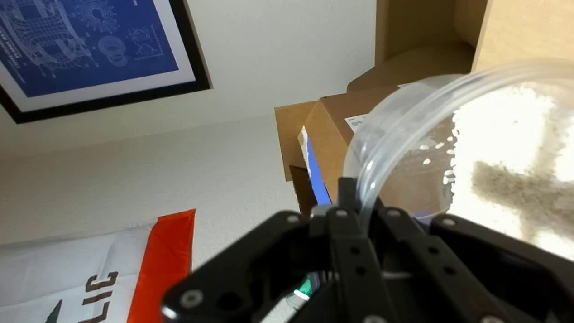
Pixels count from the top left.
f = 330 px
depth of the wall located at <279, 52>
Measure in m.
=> 1.286 m
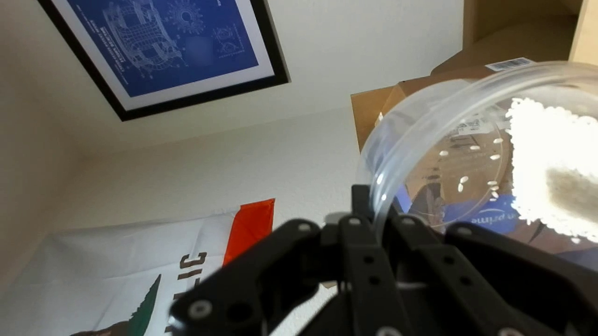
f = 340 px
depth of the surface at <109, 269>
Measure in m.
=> 1.035 m
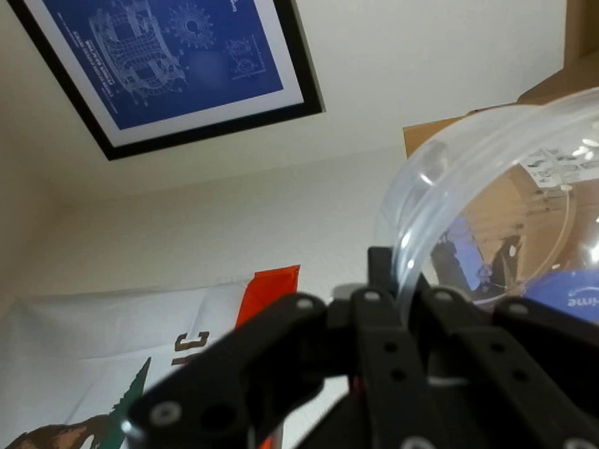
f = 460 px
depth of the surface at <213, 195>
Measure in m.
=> 1.476 m
